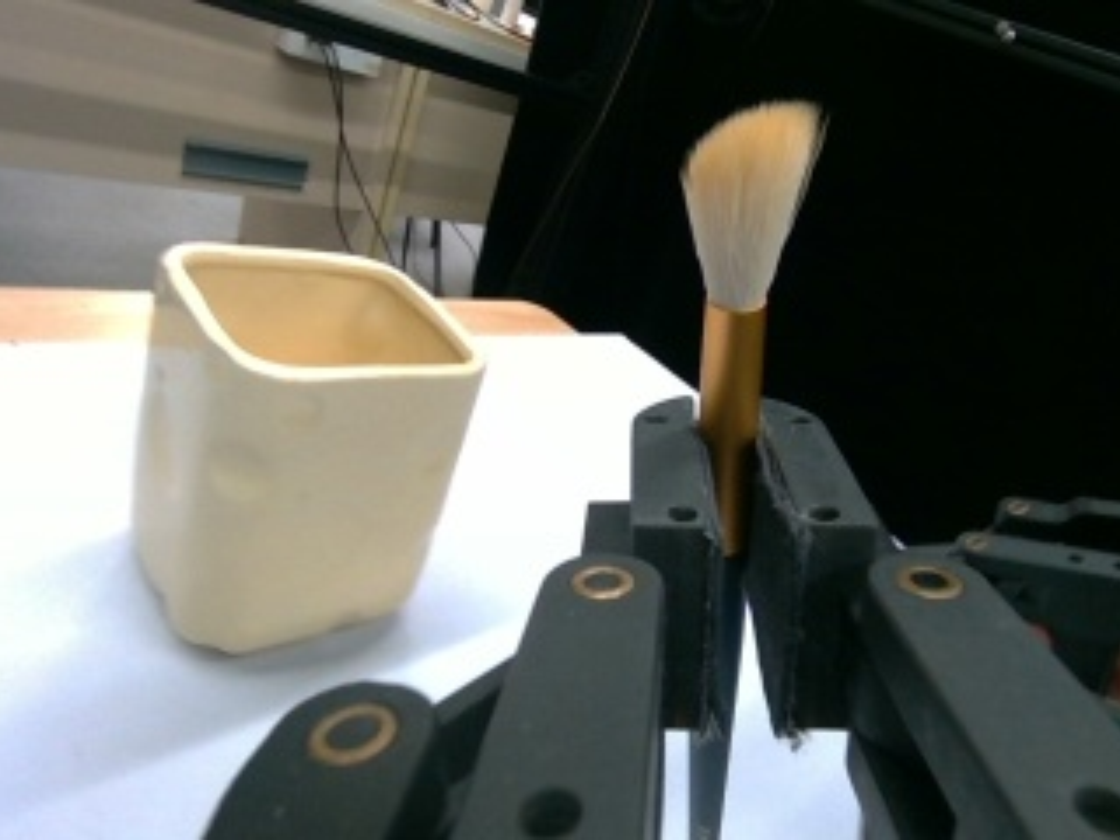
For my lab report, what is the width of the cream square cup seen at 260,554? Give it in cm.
about 9.6 centimeters
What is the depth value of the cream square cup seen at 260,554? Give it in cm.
about 21.8 centimeters
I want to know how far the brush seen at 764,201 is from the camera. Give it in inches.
about 3.4 inches
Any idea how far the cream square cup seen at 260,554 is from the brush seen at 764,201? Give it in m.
about 0.192 meters
